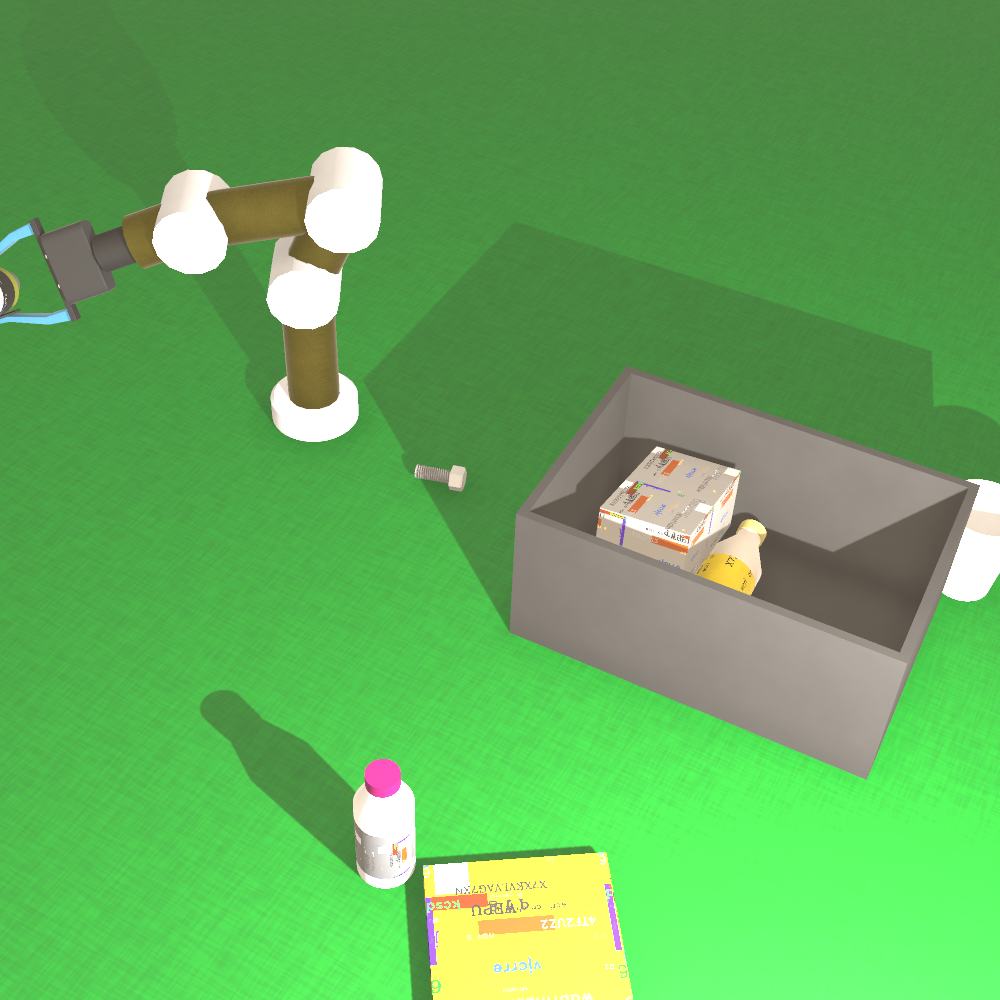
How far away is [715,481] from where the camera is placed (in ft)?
4.880

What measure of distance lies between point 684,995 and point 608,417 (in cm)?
58.7

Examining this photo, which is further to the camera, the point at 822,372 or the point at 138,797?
the point at 822,372

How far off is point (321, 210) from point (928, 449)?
2.521 feet

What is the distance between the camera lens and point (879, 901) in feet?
4.157

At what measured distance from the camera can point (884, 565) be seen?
1.523m

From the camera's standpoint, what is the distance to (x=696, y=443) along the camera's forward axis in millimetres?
1542

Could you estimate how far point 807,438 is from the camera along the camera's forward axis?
146.8cm

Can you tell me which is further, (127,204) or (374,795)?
(127,204)

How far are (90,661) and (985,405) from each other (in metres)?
1.098

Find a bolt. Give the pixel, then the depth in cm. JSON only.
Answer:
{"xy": [444, 476], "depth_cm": 162.6}

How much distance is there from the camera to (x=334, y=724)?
4.556ft

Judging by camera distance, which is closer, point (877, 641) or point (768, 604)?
point (768, 604)

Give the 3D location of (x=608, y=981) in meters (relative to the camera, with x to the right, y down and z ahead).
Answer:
(0.089, 0.395, 1.181)

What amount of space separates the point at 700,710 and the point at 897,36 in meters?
1.573

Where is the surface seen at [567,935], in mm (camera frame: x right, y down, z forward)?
(57, 366, 1210)

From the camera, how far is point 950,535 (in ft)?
4.466

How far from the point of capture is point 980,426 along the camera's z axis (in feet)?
5.726
